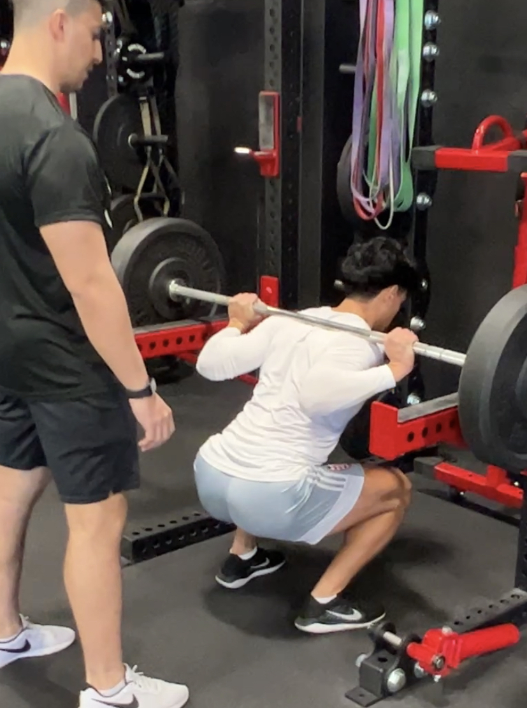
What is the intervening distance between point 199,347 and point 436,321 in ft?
3.81

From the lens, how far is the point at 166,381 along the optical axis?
4.49m

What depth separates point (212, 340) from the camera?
2445 mm

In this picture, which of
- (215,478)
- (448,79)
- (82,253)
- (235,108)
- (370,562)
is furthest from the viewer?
(235,108)

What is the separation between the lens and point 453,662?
7.08 ft

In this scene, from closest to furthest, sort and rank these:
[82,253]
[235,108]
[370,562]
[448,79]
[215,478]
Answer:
[82,253]
[215,478]
[370,562]
[448,79]
[235,108]

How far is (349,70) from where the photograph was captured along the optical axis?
2.94m

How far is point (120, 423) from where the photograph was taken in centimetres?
197

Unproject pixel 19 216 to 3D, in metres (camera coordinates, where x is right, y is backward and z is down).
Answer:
(-0.46, -1.82, -0.26)

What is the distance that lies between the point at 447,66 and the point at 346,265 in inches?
59.0

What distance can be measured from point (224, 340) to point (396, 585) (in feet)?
2.85

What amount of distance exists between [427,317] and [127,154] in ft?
4.61

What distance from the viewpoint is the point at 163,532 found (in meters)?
2.83

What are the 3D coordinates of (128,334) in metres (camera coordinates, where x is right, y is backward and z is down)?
(-0.26, -1.85, -0.04)

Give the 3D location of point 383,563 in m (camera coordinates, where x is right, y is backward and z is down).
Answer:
(0.35, -2.81, 0.61)

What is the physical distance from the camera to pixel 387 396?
319 centimetres

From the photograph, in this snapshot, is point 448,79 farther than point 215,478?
Yes

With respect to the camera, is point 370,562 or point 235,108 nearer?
point 370,562

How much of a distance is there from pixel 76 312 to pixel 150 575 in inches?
44.1

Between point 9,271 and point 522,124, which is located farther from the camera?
point 522,124

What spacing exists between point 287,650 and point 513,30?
2.20m

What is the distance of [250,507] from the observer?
2.28 m

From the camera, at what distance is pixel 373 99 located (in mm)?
2845
